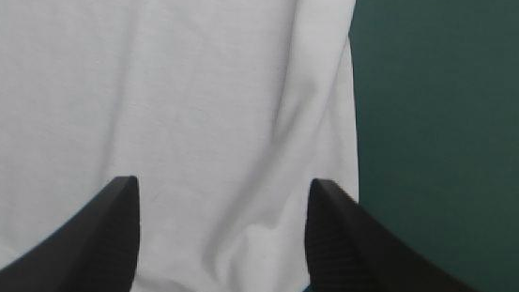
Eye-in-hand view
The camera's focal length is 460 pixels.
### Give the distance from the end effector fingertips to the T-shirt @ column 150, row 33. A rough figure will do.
Roughly 0.20 m

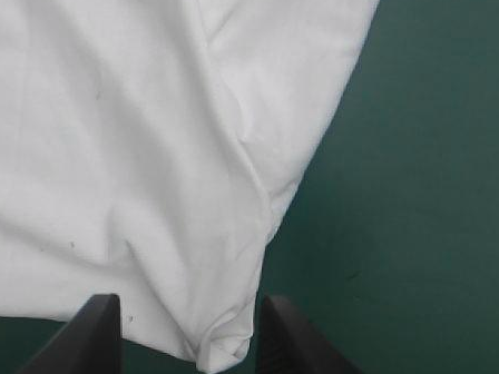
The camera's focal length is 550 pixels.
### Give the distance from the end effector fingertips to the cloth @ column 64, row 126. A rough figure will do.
Roughly 0.19 m

